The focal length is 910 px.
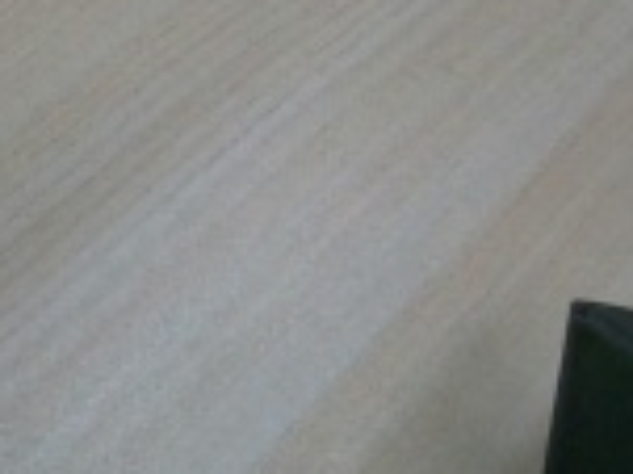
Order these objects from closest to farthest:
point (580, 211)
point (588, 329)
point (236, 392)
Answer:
point (588, 329), point (236, 392), point (580, 211)

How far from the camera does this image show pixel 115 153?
12.5cm

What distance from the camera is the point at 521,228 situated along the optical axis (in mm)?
130

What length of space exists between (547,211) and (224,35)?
0.173 feet

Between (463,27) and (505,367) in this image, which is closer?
(505,367)

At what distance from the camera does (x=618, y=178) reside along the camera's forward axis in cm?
13.8

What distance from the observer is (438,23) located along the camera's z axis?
14.9cm

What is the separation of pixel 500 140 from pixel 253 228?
0.039 meters

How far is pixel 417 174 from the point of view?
0.434 feet

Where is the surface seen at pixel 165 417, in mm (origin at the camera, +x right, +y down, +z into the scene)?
(-18, 21, 106)

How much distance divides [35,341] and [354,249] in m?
0.043

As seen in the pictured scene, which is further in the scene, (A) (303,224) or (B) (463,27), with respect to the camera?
(B) (463,27)

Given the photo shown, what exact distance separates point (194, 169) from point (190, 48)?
22 mm

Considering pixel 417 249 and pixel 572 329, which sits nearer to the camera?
pixel 572 329

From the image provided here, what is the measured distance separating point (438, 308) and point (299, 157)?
0.093 ft

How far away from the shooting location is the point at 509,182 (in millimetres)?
134

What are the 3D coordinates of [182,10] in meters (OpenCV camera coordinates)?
(-0.021, -0.035, 0.141)

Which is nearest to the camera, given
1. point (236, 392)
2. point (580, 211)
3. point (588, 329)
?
point (588, 329)

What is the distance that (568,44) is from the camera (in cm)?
15.1

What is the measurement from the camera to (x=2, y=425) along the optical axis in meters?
0.101

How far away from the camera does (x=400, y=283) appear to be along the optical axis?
122 millimetres

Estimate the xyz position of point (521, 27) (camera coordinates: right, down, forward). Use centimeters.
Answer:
(3.0, -3.2, 15.1)

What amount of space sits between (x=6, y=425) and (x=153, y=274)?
27 millimetres
